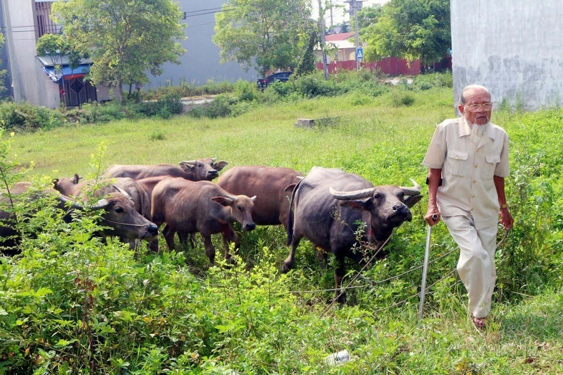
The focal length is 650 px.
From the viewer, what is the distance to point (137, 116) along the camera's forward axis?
25.5m

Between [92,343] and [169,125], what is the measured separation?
18588 millimetres

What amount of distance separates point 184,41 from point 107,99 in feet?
27.6

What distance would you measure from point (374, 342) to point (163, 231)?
4.88 meters

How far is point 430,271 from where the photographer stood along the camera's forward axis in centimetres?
567

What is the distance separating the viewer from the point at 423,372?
12.2 feet

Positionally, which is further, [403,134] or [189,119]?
[189,119]

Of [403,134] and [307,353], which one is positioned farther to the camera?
[403,134]

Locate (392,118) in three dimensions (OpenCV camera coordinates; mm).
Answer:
(3092, -1944, 18203)

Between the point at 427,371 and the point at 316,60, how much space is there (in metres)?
34.4

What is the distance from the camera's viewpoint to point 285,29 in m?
38.3

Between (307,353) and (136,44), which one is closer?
(307,353)

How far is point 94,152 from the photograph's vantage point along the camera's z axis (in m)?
16.7

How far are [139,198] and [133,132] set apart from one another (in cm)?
1311

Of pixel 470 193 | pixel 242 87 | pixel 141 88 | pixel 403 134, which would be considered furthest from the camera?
pixel 141 88

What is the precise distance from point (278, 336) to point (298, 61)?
3512 centimetres

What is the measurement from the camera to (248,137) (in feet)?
53.1

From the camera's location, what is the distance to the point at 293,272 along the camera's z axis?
6.88 m

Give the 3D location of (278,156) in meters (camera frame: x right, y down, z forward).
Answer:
(-0.05, -0.59, 12.32)

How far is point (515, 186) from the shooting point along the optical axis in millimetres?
5578

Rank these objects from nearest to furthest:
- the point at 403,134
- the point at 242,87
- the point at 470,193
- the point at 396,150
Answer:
1. the point at 470,193
2. the point at 396,150
3. the point at 403,134
4. the point at 242,87

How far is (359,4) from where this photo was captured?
63719 millimetres

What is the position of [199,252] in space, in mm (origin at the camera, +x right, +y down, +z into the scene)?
(-1014, 803, 8062)
